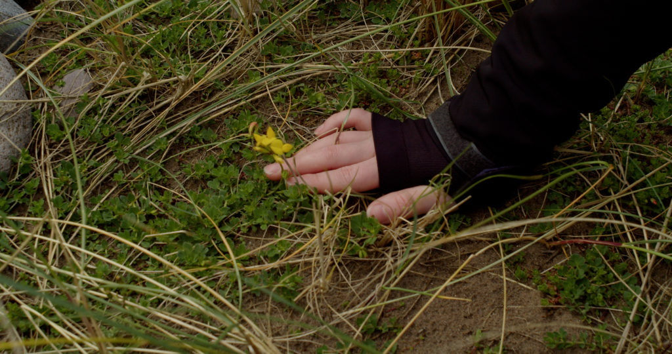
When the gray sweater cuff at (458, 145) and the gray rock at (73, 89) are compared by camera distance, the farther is the gray rock.
